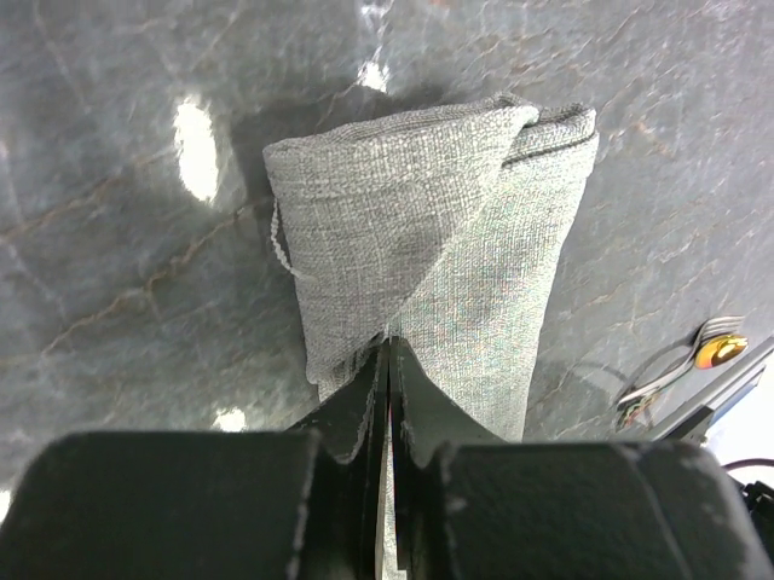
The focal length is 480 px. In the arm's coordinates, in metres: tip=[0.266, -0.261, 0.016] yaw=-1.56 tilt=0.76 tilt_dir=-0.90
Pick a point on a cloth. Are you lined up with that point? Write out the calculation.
Cloth: at (428, 218)
Spot straight below the gripper: (369, 337)
Offset right in the image ≈ 0.002 m
Offset up in the image ≈ 0.046 m
Image right, in the arm's axes = (cos(yaw), sin(yaw)) = (cos(-1.56), sin(-1.56)) = (0.011, -1.000)
Image up, in the arm's axes = (-sin(yaw), cos(yaw)) = (1.000, 0.011)
Move = offset right × image right + offset up × image up = 0.002 × (0.011, -1.000) + 0.046 × (1.000, 0.011) = (0.046, -0.001) m
Goal = tip + move = (0.266, -0.261) + (0.046, -0.001) = (0.312, -0.262) m
Length of the move = √(0.046² + (-0.001)²) = 0.046 m
Lined up (within 0.02 m)? 0.046 ≥ 0.02, so no
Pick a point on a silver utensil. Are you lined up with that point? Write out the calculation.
Silver utensil: at (727, 325)
Spot straight below the gripper: (369, 337)
Offset right in the image ≈ 0.389 m
Offset up in the image ≈ -0.129 m, after correcting for the viewing angle (in raw pixels, the point is above the landing spot)
Image right, in the arm's axes = (cos(yaw), sin(yaw)) = (cos(-1.56), sin(-1.56)) = (0.011, -1.000)
Image up, in the arm's axes = (-sin(yaw), cos(yaw)) = (1.000, 0.011)
Move = offset right × image right + offset up × image up = 0.389 × (0.011, -1.000) + (-0.129) × (1.000, 0.011) = (-0.125, -0.390) m
Goal = tip + move = (0.266, -0.261) + (-0.125, -0.390) = (0.141, -0.651) m
Length of the move = √((-0.125)² + (-0.390)²) = 0.410 m
Lined up (within 0.02 m)? 0.410 ≥ 0.02, so no
